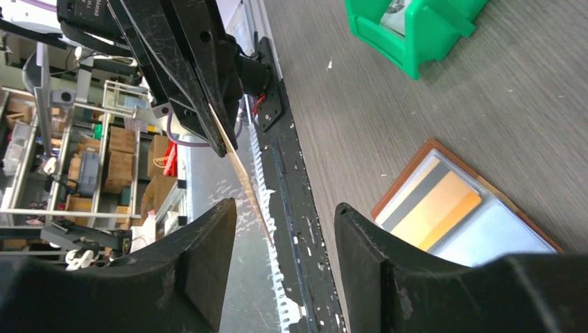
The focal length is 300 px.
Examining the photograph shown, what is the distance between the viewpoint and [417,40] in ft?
0.816

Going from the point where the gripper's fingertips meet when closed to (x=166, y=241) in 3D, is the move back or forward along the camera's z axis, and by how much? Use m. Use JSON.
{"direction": "back", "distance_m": 0.057}

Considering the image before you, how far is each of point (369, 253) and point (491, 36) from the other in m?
0.265

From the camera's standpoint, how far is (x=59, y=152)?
3.555 meters

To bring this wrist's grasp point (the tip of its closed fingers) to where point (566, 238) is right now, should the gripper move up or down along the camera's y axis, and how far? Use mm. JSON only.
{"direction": "down", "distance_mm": 28}

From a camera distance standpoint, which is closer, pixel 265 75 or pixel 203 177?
pixel 265 75

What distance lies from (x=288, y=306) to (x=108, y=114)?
4290 mm

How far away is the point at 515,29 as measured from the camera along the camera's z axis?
0.240 m

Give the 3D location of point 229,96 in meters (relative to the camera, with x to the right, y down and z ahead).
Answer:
(-0.051, -0.062, 0.251)

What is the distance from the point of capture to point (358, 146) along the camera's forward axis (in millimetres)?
362

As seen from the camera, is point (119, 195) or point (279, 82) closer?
point (279, 82)

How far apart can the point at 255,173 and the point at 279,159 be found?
7.7 centimetres

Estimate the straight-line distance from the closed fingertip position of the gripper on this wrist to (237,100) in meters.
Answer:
0.141

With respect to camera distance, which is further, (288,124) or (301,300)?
(288,124)

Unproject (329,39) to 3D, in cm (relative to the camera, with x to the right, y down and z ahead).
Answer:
(5.7, -19.0, 43.6)

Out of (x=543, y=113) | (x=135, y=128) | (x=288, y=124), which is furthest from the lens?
(x=135, y=128)

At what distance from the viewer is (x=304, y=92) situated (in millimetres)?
469

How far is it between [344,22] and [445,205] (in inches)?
11.34

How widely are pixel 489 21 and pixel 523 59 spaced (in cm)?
5.0

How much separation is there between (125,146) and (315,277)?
4188mm

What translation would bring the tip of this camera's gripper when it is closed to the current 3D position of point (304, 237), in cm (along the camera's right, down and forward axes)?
(2.2, 7.6, 27.1)

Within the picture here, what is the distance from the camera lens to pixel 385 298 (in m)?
0.072

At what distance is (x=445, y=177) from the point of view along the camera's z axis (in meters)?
0.258

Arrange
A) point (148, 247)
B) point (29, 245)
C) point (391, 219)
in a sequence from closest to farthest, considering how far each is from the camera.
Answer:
point (148, 247) → point (391, 219) → point (29, 245)

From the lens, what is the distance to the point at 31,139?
3.477 m

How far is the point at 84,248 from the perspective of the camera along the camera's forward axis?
857 mm

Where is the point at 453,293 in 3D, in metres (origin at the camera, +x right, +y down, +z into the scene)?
(0.026, 0.020, 0.047)
